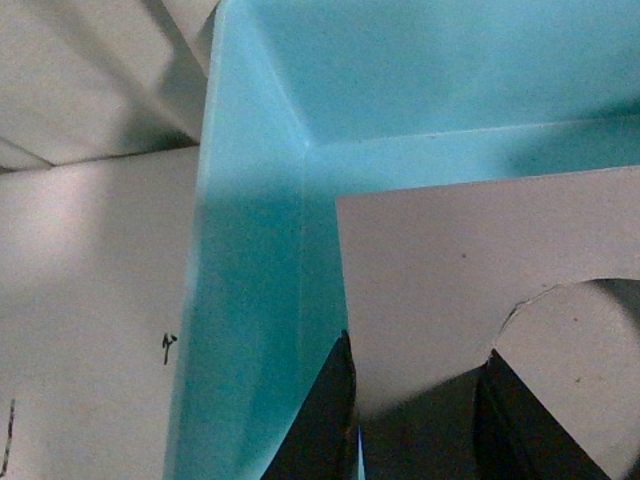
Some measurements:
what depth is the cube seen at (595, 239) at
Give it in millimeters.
About 91 millimeters.
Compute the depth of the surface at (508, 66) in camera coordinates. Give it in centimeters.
About 23.2 centimeters.
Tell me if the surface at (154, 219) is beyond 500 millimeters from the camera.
No.
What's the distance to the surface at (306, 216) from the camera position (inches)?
About 10.9 inches.
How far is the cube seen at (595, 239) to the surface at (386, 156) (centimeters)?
About 19.5 centimeters.
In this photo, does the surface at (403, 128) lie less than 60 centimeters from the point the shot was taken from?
Yes.
